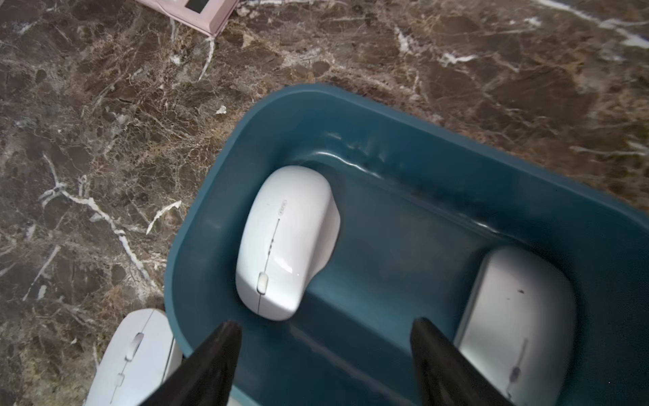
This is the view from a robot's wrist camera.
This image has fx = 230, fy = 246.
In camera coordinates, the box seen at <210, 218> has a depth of 14 cm.
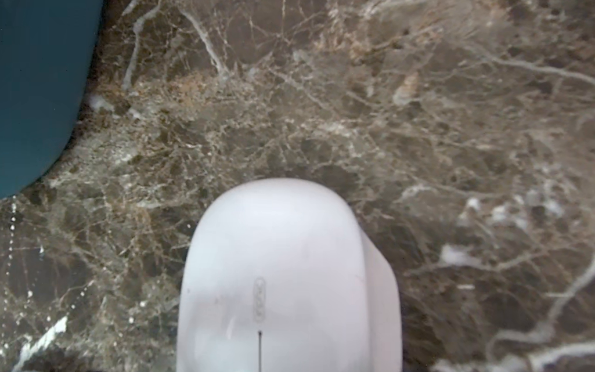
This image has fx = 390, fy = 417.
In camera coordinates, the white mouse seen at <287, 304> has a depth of 11 cm.
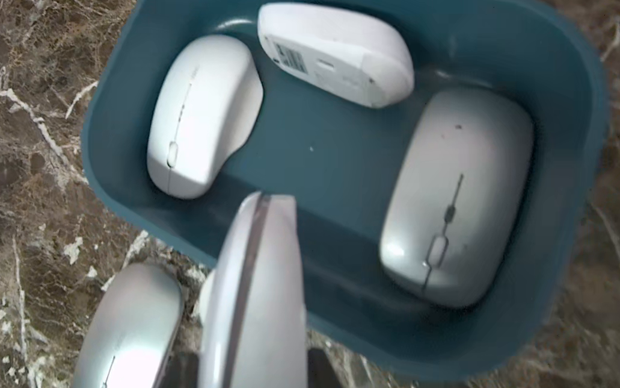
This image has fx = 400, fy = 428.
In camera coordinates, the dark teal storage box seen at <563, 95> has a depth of 21 cm.
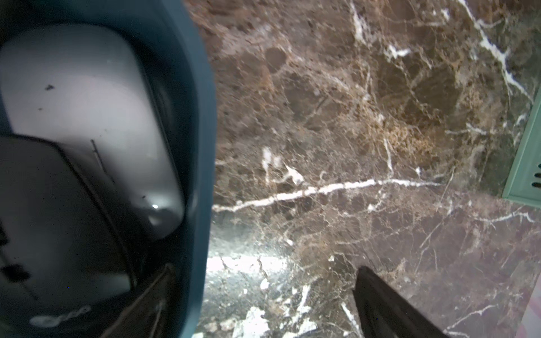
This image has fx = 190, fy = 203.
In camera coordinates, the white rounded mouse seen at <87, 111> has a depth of 9 cm.
